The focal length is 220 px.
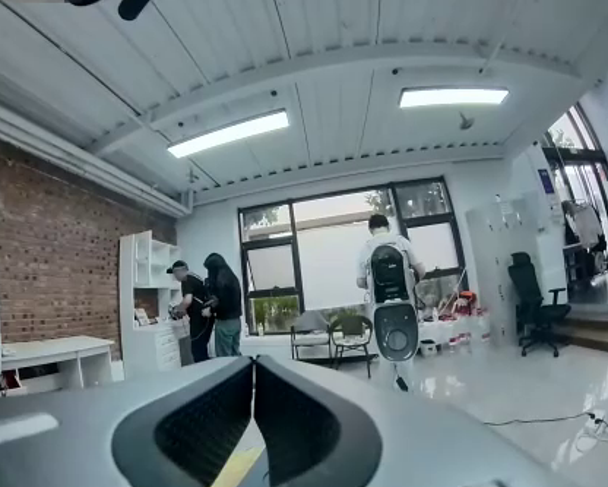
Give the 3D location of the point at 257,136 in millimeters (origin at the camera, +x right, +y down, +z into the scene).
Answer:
(-506, -1276, 2438)

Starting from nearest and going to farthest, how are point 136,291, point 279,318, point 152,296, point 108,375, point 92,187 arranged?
point 108,375
point 92,187
point 136,291
point 152,296
point 279,318

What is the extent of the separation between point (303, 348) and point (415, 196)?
9.437ft

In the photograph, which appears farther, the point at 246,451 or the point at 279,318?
the point at 279,318

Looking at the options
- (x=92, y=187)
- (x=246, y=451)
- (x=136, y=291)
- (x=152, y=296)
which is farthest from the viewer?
(x=152, y=296)

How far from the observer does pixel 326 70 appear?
4.922 ft

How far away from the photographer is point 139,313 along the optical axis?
7.421 feet

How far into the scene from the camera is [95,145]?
1650mm

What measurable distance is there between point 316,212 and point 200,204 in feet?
6.49

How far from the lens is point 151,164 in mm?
2393

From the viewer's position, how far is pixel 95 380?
4.146 ft

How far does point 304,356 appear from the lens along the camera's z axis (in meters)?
2.93

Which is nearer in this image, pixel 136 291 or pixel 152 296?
pixel 136 291

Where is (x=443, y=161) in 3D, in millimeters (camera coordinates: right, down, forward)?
(2193, -1238, 3186)

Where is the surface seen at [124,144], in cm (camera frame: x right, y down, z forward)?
(-178.7, -106.9, 168.4)

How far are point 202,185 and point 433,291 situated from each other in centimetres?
399.7

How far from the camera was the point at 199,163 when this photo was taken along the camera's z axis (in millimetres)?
2685

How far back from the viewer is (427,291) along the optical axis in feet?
10.67

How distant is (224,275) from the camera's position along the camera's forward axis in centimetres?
207.6

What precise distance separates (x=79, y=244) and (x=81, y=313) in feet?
2.51

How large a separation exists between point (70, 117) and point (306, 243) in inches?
136.87

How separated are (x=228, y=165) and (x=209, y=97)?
1433mm

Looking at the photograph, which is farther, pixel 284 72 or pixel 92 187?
pixel 92 187
